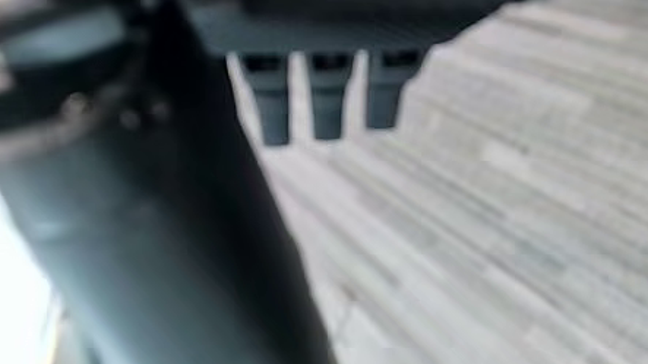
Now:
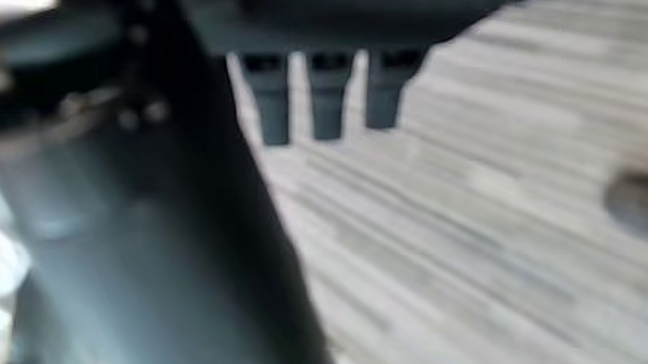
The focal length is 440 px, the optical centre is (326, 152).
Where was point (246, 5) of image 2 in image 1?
on the gripper
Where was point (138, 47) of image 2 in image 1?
on the gripper
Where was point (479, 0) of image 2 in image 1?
on the gripper
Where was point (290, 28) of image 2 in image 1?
on the gripper
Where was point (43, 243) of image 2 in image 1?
on the gripper
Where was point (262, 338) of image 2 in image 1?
on the gripper
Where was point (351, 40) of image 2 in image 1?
on the gripper
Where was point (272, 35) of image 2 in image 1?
on the gripper
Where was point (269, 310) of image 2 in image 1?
on the gripper
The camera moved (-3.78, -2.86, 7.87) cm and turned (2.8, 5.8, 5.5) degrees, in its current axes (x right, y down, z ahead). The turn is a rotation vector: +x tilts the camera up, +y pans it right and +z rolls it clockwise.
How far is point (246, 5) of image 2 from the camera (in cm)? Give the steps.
Same point in image 1: it moves with the camera, so can't triangulate
Depth by eye ≈ 6.3 cm
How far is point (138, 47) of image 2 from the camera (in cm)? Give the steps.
Same point in image 1: it moves with the camera, so can't triangulate
Depth by eye ≈ 5.1 cm
